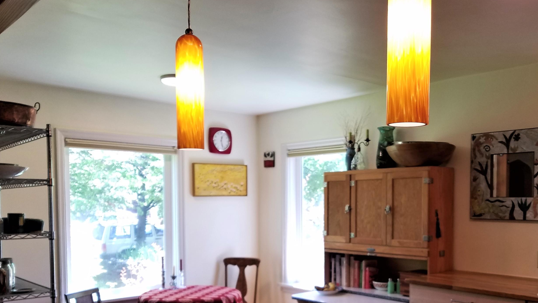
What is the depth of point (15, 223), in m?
2.604
